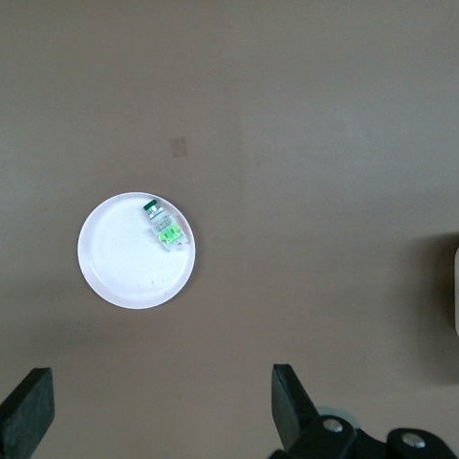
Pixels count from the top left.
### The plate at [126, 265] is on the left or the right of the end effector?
The plate at [126, 265]? left.

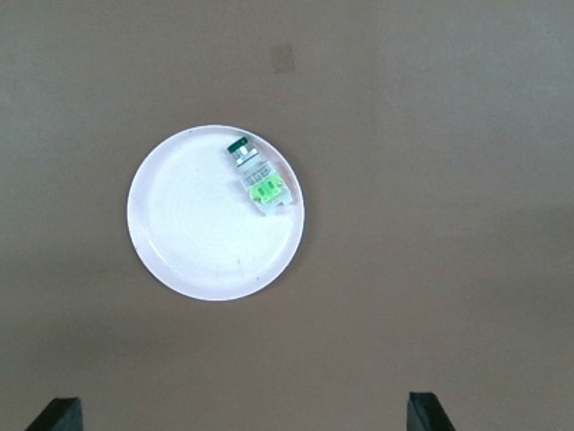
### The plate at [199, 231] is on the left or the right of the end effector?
The plate at [199, 231]? left.

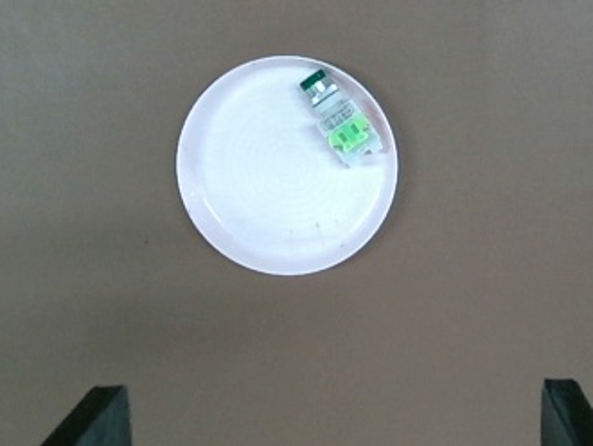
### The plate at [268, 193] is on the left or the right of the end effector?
The plate at [268, 193]? left.

